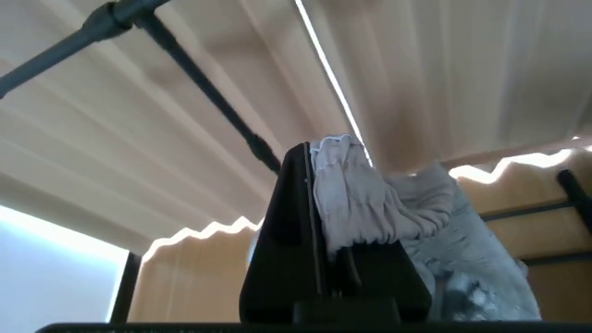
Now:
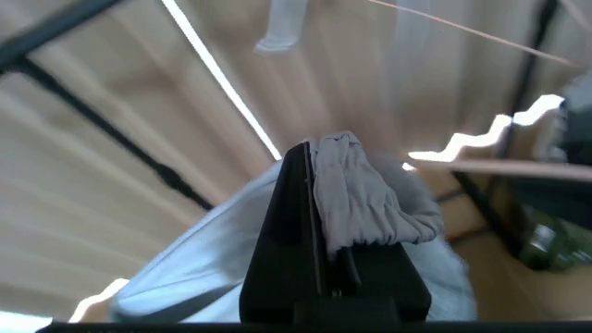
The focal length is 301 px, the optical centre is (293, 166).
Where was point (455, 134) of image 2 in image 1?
[574, 138]
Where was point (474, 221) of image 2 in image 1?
[581, 242]
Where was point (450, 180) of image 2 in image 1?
[555, 189]
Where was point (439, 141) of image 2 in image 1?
[552, 142]
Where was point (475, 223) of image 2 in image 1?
[581, 244]
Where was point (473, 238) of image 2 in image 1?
[572, 259]
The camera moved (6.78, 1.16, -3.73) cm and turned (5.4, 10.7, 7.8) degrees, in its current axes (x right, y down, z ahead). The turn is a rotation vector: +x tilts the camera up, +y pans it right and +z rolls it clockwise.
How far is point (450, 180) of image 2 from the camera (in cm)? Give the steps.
In image 1: (555, 189)
Lens distortion: small
Corrected for the turn = (555, 189) rotated by (-5.4, -10.7, -7.8) degrees = (473, 185)
Shift in x = 473 - 450 = 23 px
Pixels from centre = 473 - 293 = 180 px
Depth = (focal length * move right - pixels from centre * move ahead) / shift = (301 * 6.78 - 180 * (-3.73)) / 23 = (2040.78 - (-671.4)) / 23 = 2712.18 / 23 = 117.9 cm
